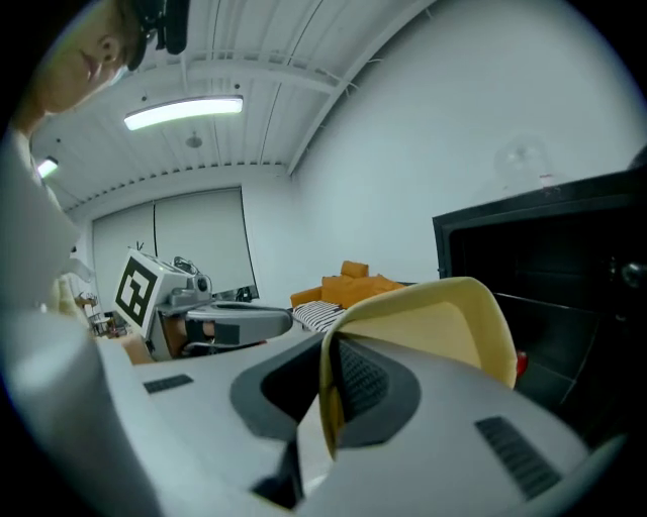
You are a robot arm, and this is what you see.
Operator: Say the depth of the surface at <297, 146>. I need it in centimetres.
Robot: 236.4 cm, roughly.
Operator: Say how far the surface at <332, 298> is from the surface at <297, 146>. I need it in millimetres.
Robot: Roughly 2608 mm in a straight line.
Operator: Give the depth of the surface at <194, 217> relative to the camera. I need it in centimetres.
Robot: Maybe 228.8 cm.
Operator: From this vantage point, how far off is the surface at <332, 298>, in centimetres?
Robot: I'd estimate 184.7 cm.
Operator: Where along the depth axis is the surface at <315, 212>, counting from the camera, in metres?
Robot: Depth: 2.300 m.
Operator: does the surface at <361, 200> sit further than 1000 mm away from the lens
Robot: Yes
